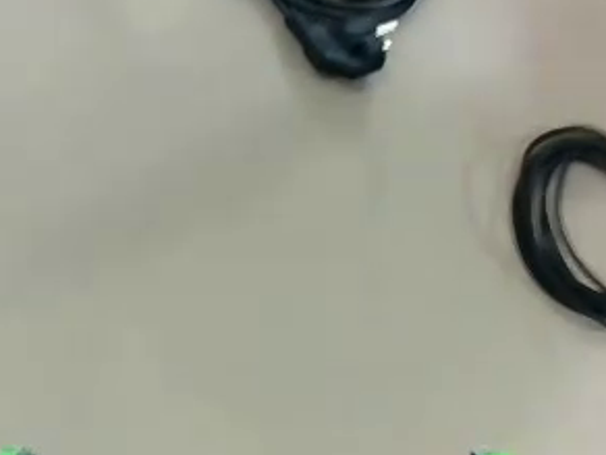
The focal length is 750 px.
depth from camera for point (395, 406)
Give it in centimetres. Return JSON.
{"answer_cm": 41.8}
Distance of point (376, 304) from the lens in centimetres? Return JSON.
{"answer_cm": 43.2}
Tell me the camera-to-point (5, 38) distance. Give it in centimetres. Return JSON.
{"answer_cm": 42.1}
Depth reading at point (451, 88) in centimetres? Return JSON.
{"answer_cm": 48.6}
